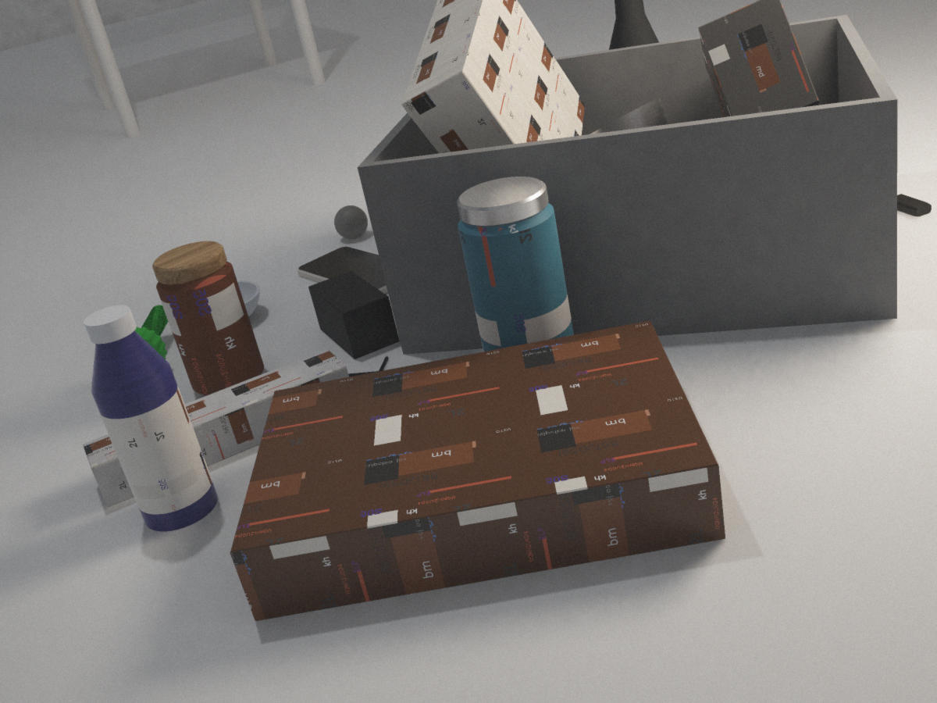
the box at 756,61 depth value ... 81.5 cm
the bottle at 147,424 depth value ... 66.9 cm
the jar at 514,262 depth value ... 72.5 cm
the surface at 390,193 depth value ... 81.2 cm
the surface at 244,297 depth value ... 104.1 cm
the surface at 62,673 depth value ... 59.4 cm
